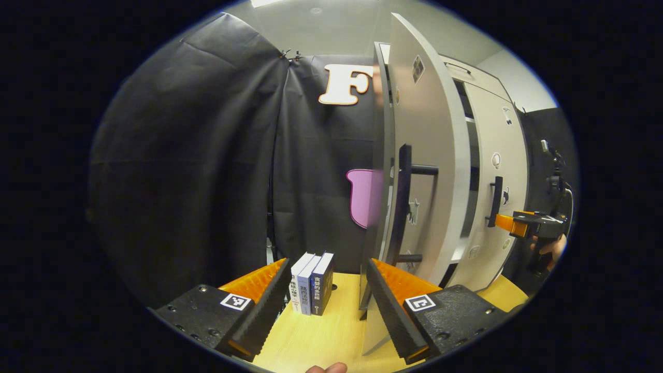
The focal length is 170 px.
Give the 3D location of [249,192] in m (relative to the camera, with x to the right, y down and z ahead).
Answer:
(-0.302, 0.020, 0.570)

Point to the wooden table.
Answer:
(316,342)

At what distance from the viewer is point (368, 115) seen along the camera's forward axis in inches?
24.78

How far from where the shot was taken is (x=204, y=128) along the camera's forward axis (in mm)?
340

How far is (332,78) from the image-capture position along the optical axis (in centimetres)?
63.1

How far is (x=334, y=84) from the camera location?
0.632 meters

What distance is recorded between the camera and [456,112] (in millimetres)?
93

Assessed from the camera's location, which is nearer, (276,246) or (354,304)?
(354,304)

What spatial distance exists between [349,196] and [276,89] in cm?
63.5

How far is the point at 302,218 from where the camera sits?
699mm

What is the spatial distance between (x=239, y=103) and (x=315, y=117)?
0.337m

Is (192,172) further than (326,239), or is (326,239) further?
(326,239)

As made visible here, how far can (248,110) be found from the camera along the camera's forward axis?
1.613 feet

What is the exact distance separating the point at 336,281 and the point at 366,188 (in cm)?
51.5

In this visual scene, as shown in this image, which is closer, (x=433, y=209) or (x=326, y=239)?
(x=433, y=209)

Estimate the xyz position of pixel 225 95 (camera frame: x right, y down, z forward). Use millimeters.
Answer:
(-337, -338, 372)

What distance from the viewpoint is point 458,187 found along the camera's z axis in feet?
0.326

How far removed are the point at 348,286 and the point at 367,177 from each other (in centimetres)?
55.6
